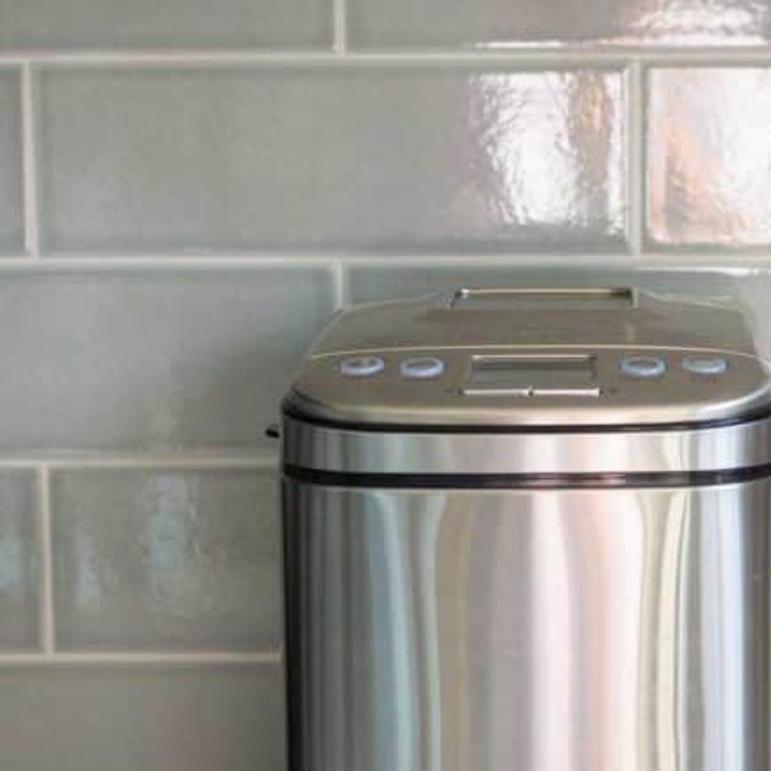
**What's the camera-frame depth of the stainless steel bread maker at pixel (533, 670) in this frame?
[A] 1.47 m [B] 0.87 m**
A

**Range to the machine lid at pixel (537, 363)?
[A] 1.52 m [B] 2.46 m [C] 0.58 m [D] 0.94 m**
A

